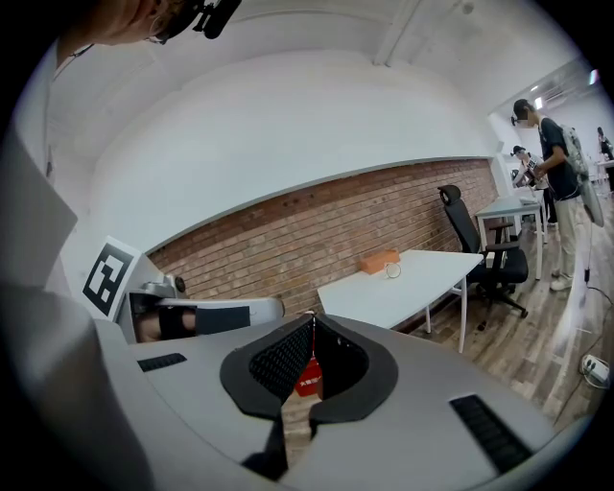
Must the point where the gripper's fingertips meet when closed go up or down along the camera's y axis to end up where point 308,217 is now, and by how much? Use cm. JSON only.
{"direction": "up", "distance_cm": 24.1}

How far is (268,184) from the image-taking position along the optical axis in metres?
0.821

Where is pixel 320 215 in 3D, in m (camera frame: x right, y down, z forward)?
(0.052, -0.203, 0.999)

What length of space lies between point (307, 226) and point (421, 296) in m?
0.768

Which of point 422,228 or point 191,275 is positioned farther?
point 422,228

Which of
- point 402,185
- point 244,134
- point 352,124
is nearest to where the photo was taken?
point 244,134

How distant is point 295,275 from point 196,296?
2.662ft

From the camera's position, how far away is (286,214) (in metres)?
0.978

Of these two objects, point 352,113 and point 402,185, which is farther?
point 402,185

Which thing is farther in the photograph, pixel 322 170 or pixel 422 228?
pixel 422 228

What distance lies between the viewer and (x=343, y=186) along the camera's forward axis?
3.329ft

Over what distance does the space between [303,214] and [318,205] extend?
0.391 feet

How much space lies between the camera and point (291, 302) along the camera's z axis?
3.203ft

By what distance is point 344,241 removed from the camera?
1013mm

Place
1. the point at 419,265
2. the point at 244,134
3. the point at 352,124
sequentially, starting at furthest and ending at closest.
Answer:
the point at 352,124 → the point at 244,134 → the point at 419,265

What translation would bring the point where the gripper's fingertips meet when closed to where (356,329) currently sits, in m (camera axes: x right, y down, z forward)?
(0.034, 0.000, -0.026)

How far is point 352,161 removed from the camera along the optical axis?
873mm

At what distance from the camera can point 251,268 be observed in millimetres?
954

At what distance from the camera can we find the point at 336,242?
1.007 m

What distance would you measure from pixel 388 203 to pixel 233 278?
1.290 m

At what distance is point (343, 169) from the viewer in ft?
2.851

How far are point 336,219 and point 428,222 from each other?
0.861m

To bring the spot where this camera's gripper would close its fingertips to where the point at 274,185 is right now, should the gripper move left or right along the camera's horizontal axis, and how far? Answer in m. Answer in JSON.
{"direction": "left", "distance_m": 0.227}

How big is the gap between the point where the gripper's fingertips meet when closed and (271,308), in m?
0.031

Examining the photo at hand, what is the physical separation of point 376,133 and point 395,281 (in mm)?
1055

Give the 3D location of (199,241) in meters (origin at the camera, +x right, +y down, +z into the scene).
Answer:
(-0.856, -0.023, 0.919)

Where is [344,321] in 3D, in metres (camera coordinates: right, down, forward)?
(0.022, 0.054, 0.092)
